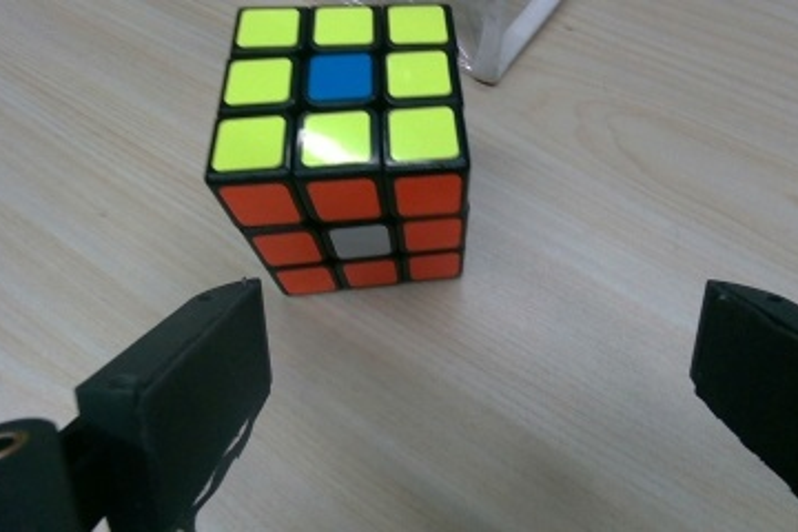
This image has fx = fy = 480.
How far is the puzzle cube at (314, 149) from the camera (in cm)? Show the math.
Physical span ≈ 5.5 cm
Opposite edges: (211, 149), (466, 149)
Span in the image = 466 - 211 = 255 px
Distance from the camera = focal length · physical span / span in the image = 480 · 5.5 / 255 = 10.4 cm
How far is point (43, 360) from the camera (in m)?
0.139
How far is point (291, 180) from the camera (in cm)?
10.2
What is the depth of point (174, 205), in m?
0.165
